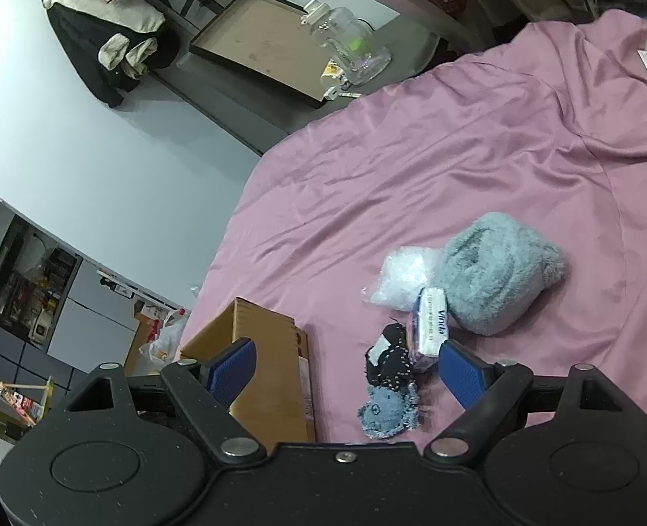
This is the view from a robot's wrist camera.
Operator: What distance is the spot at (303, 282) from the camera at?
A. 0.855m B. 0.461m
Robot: B.
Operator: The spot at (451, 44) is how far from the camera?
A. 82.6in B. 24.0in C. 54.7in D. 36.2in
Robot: B.
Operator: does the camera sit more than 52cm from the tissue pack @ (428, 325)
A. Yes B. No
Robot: B.
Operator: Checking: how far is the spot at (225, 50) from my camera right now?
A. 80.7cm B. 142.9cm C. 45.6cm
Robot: A.
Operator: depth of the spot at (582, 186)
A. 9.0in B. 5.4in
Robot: A.
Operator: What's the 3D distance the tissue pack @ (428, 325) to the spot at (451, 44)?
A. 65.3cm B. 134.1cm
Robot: A.
